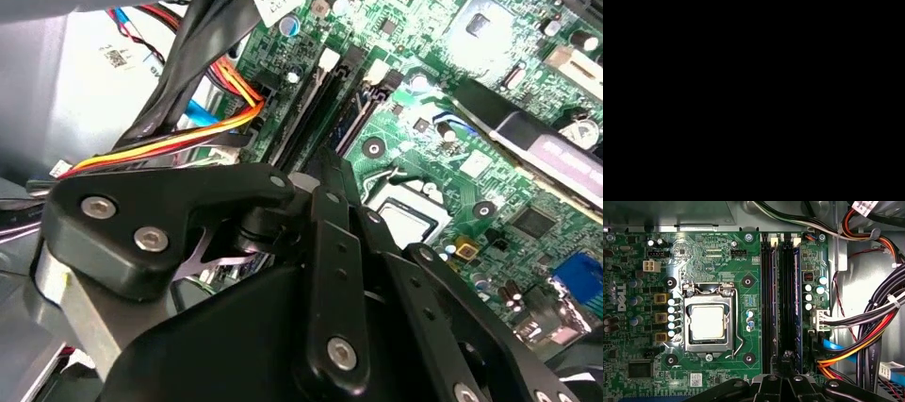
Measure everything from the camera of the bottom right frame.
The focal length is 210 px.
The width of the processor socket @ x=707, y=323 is 3.1 centimeters.
